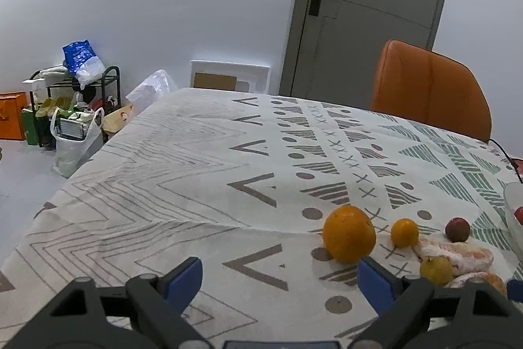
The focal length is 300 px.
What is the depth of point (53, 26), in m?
1.237
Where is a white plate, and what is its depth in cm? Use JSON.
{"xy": [519, 195], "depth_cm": 30.7}
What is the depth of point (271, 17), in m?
1.410
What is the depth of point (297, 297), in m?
0.181
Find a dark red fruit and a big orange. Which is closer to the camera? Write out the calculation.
Dark red fruit: at (457, 230), depth ~ 24.3 cm
Big orange: at (349, 237), depth ~ 19.5 cm
Depths: 19.5 < 24.3
Answer: big orange
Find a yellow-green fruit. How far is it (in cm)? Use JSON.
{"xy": [435, 269], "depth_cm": 19.3}
